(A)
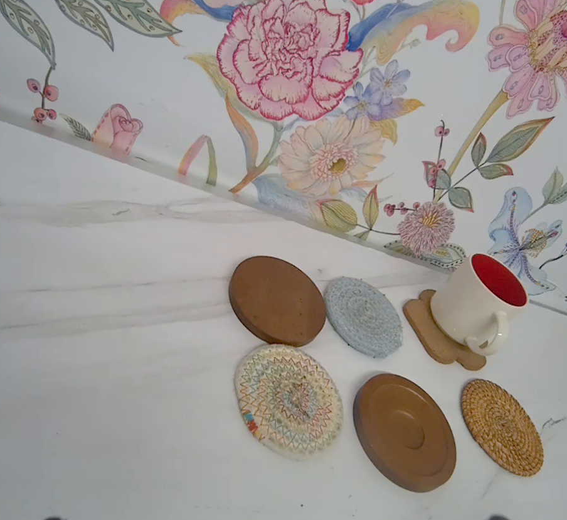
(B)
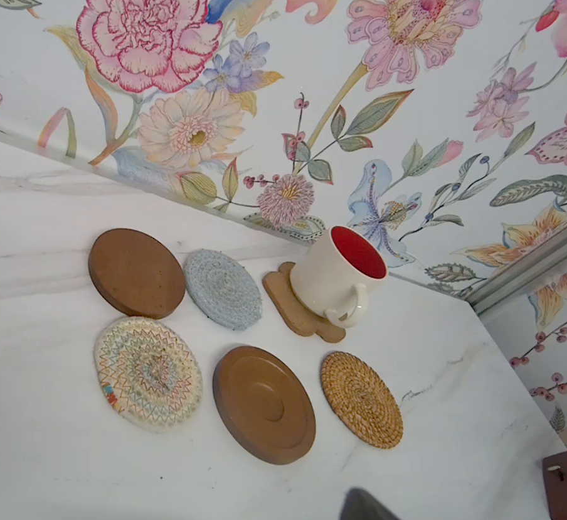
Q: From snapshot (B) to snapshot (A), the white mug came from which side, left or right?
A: Left
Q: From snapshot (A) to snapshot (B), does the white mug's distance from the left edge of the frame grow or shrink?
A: Shrink
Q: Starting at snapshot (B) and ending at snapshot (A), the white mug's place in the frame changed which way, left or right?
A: Right
